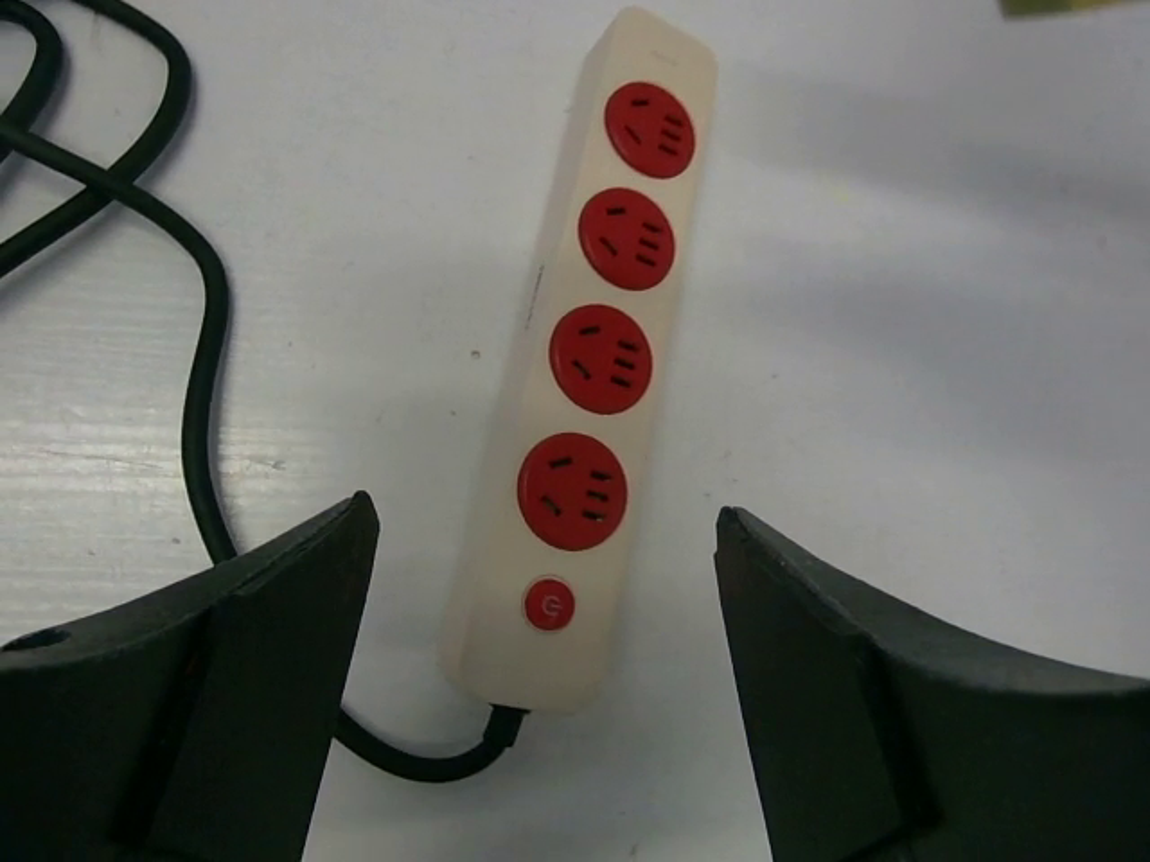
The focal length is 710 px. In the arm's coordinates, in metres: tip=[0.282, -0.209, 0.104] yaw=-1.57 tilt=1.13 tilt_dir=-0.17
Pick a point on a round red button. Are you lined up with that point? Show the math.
Round red button: at (548, 602)
Spot straight below the gripper: (473, 541)
Offset right in the picture ≈ 0.022 m
Offset up in the picture ≈ -0.018 m
Picture right, in the arm's axes = (cos(yaw), sin(yaw)) = (cos(-1.57), sin(-1.57)) = (0.001, -1.000)
Picture up, in the arm's axes = (-sin(yaw), cos(yaw)) = (1.000, 0.001)
Move = offset right × picture right + offset up × picture up = 0.022 × (0.001, -1.000) + (-0.018) × (1.000, 0.001) = (-0.018, -0.022) m
Goal = tip + move = (0.282, -0.209) + (-0.018, -0.022) = (0.264, -0.231) m
Length of the move = √((-0.018)² + (-0.022)²) = 0.028 m
Lined up (within 0.02 m)? 0.028 ≥ 0.02, so no
